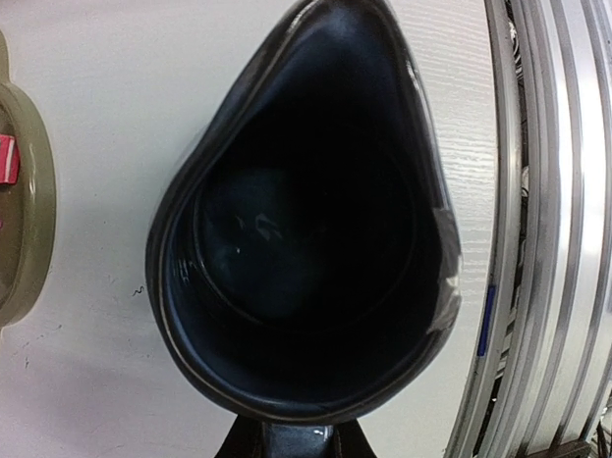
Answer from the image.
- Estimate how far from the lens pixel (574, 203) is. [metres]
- 0.137 meters
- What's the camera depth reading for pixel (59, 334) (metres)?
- 0.155 meters
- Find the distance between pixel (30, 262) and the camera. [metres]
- 0.137 meters
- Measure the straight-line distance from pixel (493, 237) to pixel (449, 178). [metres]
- 0.039 meters
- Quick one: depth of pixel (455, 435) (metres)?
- 0.162 meters
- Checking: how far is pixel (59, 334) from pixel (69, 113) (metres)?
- 0.129 meters
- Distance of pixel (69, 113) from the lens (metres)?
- 0.144 meters
